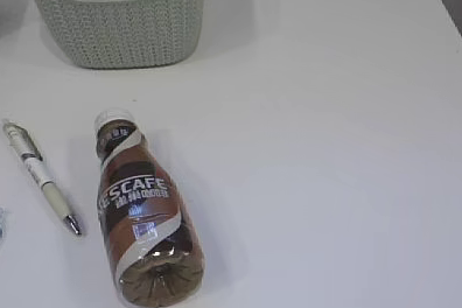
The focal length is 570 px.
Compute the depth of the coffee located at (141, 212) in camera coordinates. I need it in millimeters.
357 mm.
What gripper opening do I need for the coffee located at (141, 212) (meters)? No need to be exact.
0.05 m.
